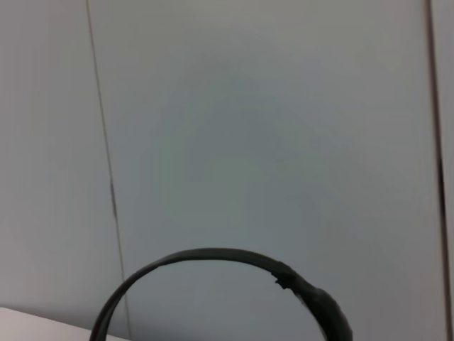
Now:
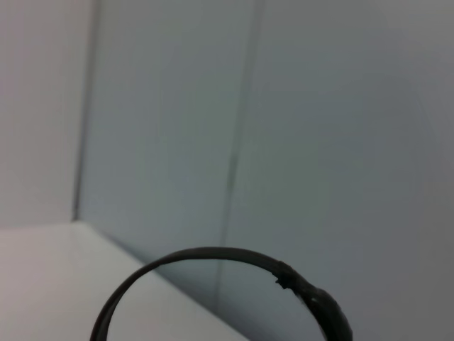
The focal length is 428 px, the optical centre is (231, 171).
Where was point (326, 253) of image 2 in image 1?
[218, 243]
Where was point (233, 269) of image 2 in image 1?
[138, 290]
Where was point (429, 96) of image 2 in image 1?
[265, 82]
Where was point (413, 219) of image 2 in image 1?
[279, 188]
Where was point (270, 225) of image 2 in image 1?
[164, 234]
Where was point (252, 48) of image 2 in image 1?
[110, 74]
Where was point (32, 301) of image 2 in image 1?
out of view
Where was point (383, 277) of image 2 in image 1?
[269, 247]
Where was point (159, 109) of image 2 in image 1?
[30, 154]
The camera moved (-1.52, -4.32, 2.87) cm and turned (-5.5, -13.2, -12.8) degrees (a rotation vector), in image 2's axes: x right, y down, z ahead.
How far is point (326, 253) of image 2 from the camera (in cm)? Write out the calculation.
Match in image 1: (218, 243)
Lens distortion: small
Without the rotation = (218, 243) rotated by (5.5, 13.2, 12.8) degrees = (305, 209)
Shift in y = 209 - 253 = -44 px
Pixels from centre = 209 - 171 = 38 px
Depth = (focal length * move down - pixels from centre * move ahead) / shift = (428 * (-4.32) - 38 * 2.87) / (-44) = (-1848.96 - 109.06) / (-44) = -1958.02 / (-44) = 44.5 cm
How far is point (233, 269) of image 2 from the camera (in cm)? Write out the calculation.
Match in image 1: (138, 290)
Lens distortion: small
Without the rotation = (138, 290) rotated by (5.5, 13.2, 12.8) degrees = (220, 233)
Shift in y = 233 - 269 = -36 px
Pixels from centre = 233 - 171 = 62 px
Depth = (focal length * move down - pixels from centre * move ahead) / shift = (428 * (-4.32) - 62 * 2.87) / (-36) = (-1848.96 - 177.94) / (-36) = -2026.9 / (-36) = 56.3 cm
